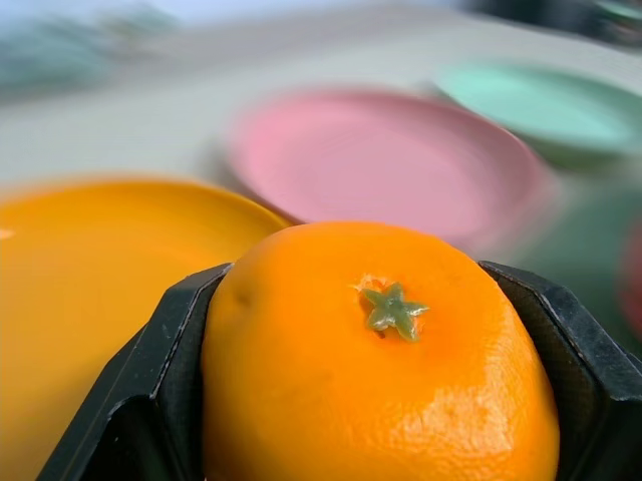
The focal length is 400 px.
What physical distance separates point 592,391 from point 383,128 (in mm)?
285

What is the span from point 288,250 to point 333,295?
14mm

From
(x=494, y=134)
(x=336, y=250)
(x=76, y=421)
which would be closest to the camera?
(x=76, y=421)

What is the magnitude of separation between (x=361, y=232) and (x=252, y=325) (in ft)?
0.105

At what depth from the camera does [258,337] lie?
63 millimetres

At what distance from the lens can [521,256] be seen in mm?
213

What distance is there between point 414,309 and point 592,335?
0.029m

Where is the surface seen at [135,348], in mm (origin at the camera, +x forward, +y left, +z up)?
(63, 30, -17)

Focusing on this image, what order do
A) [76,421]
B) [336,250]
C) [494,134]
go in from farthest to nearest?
[494,134]
[336,250]
[76,421]

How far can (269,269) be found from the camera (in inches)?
2.87

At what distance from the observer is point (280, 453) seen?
55 mm

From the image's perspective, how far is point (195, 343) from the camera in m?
0.069

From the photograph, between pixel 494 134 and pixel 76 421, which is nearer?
pixel 76 421

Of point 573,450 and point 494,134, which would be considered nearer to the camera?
point 573,450

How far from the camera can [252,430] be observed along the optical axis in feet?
0.189

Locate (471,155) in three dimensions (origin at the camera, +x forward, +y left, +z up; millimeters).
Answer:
(292, -111, 64)

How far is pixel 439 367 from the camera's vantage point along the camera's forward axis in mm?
62

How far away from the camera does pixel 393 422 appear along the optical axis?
56 mm

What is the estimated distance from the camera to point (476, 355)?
6.4 cm

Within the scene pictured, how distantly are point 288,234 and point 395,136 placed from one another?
251 millimetres

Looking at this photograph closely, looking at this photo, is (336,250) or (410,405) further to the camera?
(336,250)

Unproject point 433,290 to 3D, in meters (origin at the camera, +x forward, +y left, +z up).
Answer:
(0.073, -0.021, -0.009)
